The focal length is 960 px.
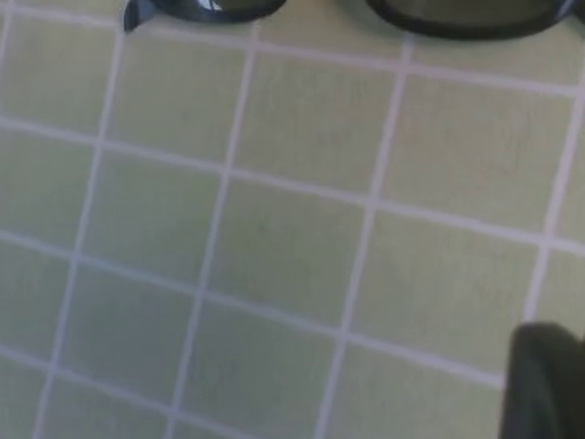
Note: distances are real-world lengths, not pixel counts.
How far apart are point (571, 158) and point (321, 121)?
72 mm

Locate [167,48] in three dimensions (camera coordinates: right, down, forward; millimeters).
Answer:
(-40, -55, 308)

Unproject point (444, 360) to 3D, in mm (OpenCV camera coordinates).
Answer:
(43, 40, 281)

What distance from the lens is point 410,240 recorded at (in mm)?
286

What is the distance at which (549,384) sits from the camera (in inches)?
4.05

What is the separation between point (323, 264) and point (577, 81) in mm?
88

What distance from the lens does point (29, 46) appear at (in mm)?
327

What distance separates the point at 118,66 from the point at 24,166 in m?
0.05

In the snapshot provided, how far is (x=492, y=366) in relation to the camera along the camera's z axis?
277mm

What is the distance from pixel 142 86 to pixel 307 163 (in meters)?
0.06

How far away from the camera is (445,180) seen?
0.939ft

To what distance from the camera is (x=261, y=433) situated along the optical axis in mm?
299

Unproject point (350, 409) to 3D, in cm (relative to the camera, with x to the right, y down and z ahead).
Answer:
(1.7, 5.7, 29.0)

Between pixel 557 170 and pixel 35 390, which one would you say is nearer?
pixel 557 170

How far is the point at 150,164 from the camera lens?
0.31 m

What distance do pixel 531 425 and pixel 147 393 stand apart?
0.712ft

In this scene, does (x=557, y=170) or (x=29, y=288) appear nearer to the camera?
(x=557, y=170)

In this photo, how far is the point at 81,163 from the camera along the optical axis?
317 mm

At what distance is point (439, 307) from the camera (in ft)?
0.93

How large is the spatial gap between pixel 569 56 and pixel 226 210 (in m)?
0.11
